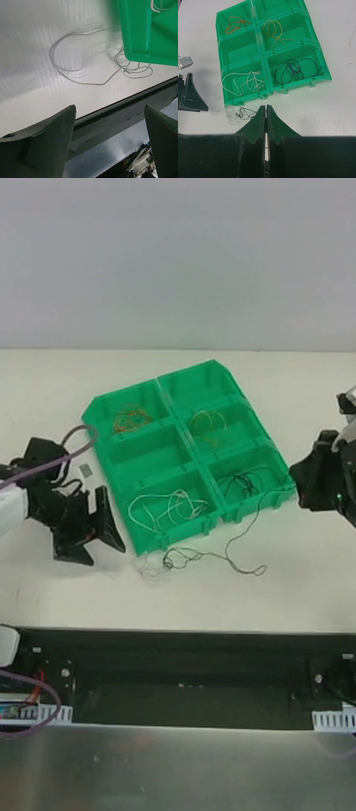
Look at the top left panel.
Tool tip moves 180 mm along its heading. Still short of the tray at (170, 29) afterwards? no
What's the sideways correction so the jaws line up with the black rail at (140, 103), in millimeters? That's 76 mm right.
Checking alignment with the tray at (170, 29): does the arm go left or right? Right.
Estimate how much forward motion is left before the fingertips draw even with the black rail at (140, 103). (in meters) I'd say 0.131 m.
